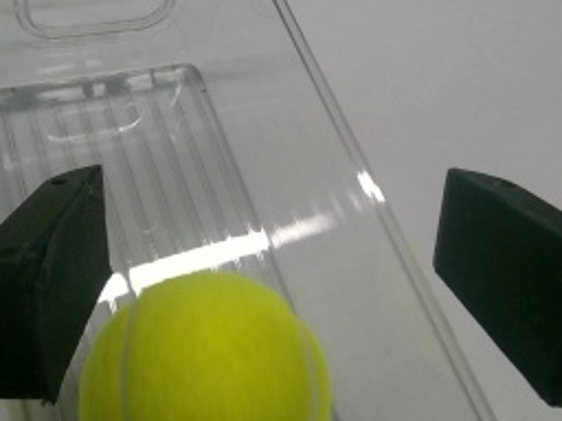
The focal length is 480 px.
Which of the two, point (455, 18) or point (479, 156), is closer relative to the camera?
point (479, 156)

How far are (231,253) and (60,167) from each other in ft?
0.26

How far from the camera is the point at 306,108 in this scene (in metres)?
0.24

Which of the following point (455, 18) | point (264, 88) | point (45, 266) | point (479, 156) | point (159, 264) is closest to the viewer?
point (45, 266)

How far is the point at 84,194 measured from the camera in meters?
0.08

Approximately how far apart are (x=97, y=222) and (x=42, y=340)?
0.091 ft

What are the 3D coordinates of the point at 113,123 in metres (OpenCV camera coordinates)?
(-0.074, -0.038, 0.201)

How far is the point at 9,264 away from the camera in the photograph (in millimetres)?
61

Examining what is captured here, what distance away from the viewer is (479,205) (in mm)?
95

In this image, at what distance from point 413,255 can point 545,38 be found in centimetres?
20.2

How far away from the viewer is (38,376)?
6.8 centimetres

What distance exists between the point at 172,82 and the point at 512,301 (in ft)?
0.58

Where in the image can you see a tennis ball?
(205, 365)

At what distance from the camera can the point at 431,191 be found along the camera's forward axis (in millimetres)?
246

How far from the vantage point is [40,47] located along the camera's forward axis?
0.595 feet

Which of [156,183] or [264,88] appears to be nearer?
[156,183]

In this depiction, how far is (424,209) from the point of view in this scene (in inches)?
9.46

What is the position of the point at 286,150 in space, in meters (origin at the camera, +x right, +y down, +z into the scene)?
(0.002, -0.029, 0.227)
